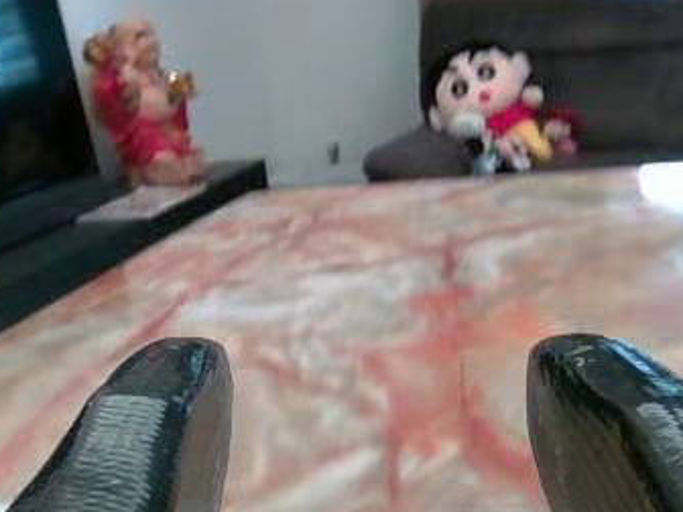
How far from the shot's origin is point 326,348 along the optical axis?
562 mm

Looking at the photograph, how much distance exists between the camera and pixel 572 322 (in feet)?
1.798

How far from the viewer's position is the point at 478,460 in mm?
405

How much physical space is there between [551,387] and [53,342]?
0.626 metres

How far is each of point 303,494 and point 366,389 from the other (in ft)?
0.365

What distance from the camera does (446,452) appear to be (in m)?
0.416

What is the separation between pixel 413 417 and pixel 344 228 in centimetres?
42.4

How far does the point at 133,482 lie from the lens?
2.47 inches

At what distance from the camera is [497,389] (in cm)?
47.4

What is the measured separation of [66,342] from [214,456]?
604 mm

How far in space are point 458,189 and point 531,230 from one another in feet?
0.640

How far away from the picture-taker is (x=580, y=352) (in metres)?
0.087

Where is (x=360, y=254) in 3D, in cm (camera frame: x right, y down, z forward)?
(1.6, -0.1, 76.5)

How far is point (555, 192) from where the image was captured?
0.892 metres

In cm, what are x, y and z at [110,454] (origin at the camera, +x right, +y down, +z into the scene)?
(-1.9, 1.6, 6.6)

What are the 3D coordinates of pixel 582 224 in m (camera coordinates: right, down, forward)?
(0.217, -0.028, 0.762)

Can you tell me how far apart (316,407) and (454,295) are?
18.8 cm

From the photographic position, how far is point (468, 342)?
542 mm
